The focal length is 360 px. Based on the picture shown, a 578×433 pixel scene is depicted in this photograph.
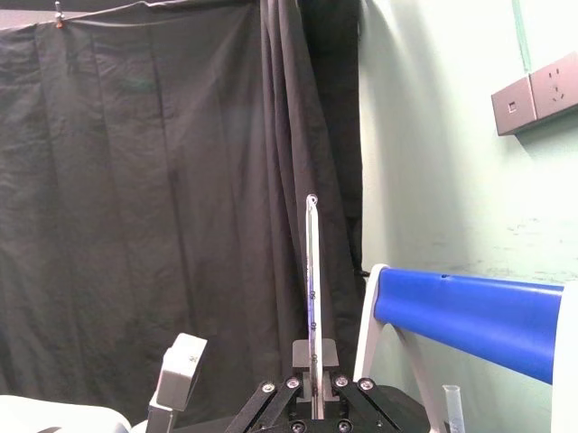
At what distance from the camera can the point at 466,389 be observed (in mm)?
891

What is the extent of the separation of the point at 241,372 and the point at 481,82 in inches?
41.24

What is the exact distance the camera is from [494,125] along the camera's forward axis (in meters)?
0.745

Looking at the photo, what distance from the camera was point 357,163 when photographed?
1.183 meters

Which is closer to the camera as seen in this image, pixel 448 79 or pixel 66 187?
pixel 448 79

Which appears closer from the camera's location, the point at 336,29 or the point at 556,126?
the point at 556,126

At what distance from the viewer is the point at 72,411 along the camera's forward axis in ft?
1.185

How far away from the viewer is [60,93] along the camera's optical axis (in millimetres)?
1162

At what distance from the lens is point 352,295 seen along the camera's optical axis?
2.976 ft

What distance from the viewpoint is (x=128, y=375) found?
1132 millimetres

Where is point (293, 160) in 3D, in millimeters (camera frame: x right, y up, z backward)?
(4, 160, -917)

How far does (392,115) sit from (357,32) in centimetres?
36.6

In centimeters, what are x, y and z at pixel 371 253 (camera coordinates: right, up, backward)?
(29.7, -11.9, -133.5)

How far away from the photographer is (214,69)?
3.883 ft

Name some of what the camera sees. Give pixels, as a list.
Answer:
- thermometer (312, 271)

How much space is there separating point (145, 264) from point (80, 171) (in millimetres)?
371

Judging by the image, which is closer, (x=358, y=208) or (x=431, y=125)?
(x=431, y=125)

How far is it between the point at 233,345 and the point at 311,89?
2.682 feet
